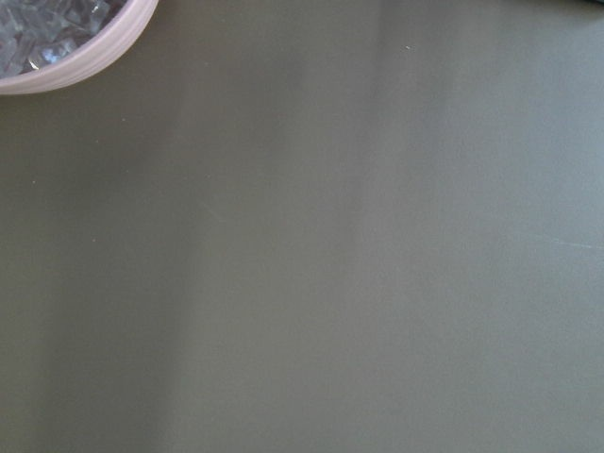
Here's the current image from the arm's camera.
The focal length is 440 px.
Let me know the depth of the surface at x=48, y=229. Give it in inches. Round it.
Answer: 12
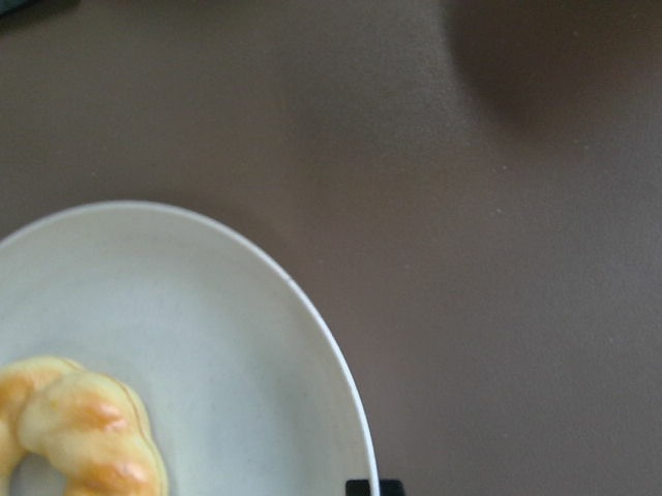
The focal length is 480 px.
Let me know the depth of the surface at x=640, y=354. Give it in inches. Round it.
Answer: 6
